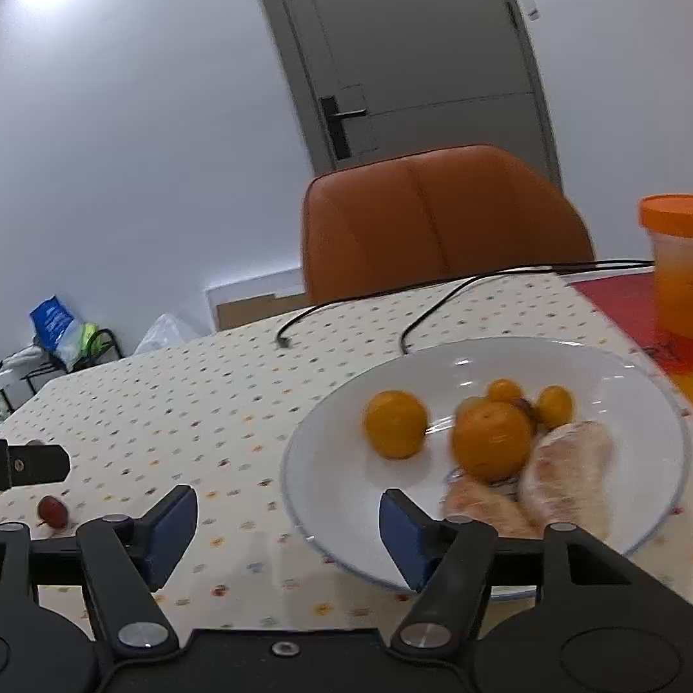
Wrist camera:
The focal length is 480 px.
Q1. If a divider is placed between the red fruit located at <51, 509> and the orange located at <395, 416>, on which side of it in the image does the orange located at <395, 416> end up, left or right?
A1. right

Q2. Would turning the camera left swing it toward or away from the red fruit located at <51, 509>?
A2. toward

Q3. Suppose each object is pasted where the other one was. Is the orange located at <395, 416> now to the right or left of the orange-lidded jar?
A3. right

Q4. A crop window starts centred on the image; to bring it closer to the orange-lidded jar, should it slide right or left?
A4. right

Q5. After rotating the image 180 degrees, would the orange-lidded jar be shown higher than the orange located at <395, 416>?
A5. no

